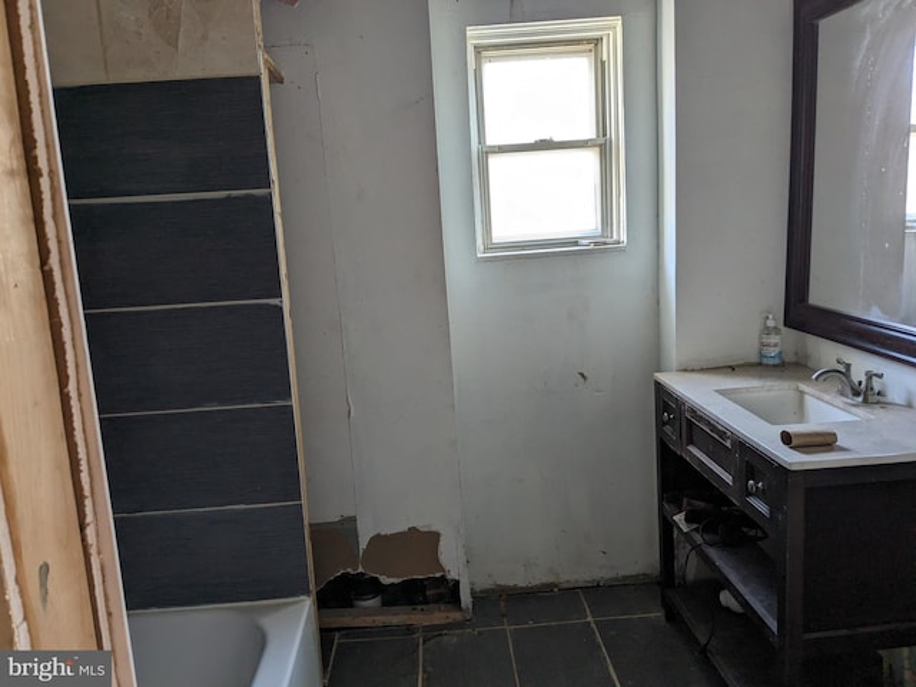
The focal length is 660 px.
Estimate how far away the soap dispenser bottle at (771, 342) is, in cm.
227.1
